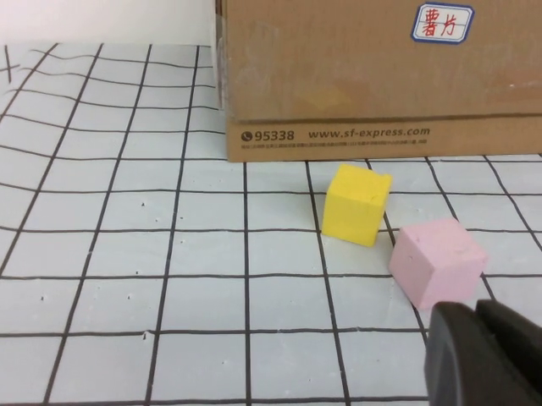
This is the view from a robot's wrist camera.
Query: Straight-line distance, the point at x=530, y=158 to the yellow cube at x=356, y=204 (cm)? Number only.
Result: 18.6
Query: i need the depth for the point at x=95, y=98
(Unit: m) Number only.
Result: 0.451
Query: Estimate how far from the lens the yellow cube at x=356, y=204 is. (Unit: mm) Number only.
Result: 306
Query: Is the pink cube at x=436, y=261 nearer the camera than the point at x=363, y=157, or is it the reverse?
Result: pink cube at x=436, y=261
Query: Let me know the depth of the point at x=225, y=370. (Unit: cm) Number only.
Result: 25.8
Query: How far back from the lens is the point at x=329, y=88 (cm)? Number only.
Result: 34.8
